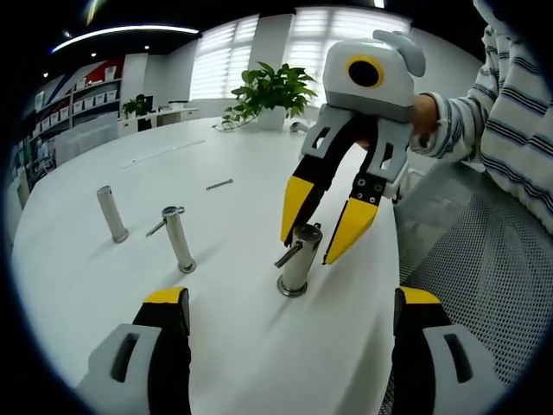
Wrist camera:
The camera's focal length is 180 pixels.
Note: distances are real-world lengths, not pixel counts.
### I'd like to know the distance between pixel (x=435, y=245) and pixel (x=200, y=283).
~317mm

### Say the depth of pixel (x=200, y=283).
The camera is 139mm from pixel (x=200, y=283).

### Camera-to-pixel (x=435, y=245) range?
About 214mm from the camera.

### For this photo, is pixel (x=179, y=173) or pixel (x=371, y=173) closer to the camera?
Pixel (x=371, y=173) is closer to the camera.

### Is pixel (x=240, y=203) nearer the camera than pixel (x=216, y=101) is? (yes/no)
Yes.

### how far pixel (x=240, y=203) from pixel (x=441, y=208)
About 326mm apart.

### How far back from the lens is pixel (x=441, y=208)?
It's about 228mm away.

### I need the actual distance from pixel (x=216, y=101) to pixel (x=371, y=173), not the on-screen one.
The distance is about 3746mm.

